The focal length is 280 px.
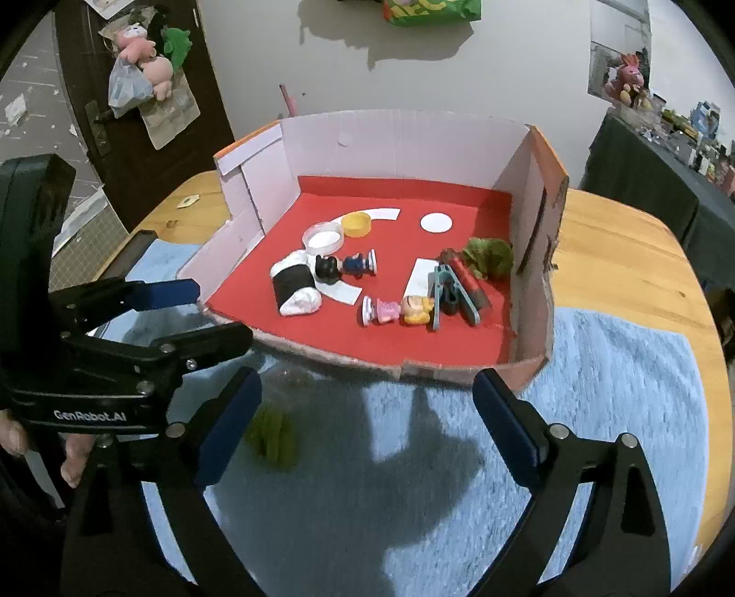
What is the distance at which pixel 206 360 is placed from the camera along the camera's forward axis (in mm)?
111

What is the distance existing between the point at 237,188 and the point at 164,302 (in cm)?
14.3

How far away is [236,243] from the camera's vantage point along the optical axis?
26.7 cm

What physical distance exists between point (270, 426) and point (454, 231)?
234mm

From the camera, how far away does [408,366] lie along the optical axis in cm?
13.0

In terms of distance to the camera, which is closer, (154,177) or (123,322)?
(123,322)

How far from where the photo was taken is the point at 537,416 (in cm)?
7.3

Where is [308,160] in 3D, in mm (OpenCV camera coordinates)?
(-68, -159, 309)

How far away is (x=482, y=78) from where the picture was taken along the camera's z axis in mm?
782

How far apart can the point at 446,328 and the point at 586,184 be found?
1.24 m

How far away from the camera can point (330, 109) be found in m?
1.10

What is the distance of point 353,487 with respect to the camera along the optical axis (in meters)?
0.14

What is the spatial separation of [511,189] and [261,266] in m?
0.27

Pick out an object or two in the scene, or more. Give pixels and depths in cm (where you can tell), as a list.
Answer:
- wooden table (619, 257)
- dark red stick (466, 280): 20.4 cm
- teal clothespin (443, 291): 20.2 cm

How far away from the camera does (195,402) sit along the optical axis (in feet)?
0.60

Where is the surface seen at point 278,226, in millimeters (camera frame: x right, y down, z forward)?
(-100, -78, 311)

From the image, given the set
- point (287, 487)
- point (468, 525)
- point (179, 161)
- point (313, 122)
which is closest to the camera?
point (468, 525)

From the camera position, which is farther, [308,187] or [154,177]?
[154,177]
